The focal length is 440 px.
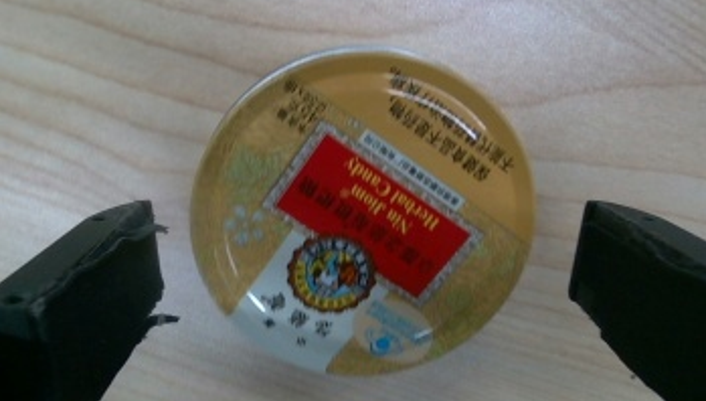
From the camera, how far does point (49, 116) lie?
9.9 cm

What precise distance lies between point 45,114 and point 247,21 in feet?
0.174

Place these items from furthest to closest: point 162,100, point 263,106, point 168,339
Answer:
1. point 168,339
2. point 162,100
3. point 263,106

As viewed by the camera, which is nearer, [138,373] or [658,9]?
[658,9]

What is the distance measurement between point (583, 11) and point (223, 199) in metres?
0.089

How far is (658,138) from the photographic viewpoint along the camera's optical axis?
11.1 centimetres

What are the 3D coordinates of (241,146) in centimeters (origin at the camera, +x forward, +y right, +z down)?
(8.1, -2.1, -1.0)

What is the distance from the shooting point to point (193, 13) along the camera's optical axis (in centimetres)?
9.5

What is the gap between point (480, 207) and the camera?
8.9cm

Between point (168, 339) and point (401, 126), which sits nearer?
point (401, 126)

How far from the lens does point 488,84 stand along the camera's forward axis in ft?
0.342

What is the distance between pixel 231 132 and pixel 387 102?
2.9cm

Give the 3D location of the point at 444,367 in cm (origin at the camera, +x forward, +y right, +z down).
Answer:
(12.9, 2.6, 4.8)

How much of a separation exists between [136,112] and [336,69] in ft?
0.174

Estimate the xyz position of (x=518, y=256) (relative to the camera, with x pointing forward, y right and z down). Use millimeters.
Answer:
(92, 34, 11)

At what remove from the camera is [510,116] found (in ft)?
0.351

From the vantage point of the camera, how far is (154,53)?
9.7 cm

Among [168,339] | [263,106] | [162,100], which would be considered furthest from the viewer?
[168,339]

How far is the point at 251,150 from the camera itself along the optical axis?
0.081m

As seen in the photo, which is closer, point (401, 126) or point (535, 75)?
point (401, 126)

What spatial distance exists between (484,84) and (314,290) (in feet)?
0.201

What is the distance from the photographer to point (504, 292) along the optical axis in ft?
0.311

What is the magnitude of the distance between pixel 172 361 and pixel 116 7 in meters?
0.093
